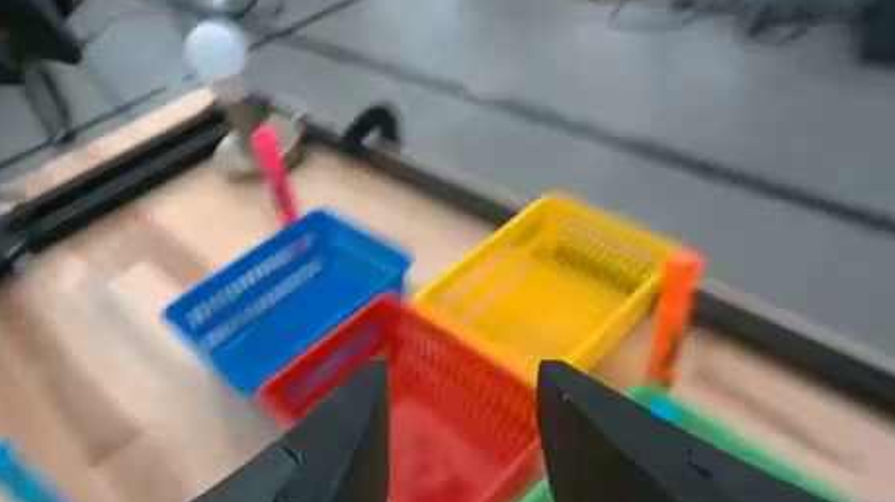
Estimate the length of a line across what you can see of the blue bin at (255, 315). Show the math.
True span ≈ 15.9 cm
Edges: (202, 354), (373, 238)
Span in pixels = sqrt((373 - 202)^2 + (354 - 238)^2) = 207 px
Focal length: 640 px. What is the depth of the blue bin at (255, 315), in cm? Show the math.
Depth = focal length * true span / span in pixels = 640 * 15.9 / 207 = 49.2 cm
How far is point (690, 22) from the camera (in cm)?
276.2
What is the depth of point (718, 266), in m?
1.658
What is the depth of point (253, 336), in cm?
49.7
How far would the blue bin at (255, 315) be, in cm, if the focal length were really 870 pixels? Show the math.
Depth = focal length * true span / span in pixels = 870 * 15.9 / 207 = 66.8 cm
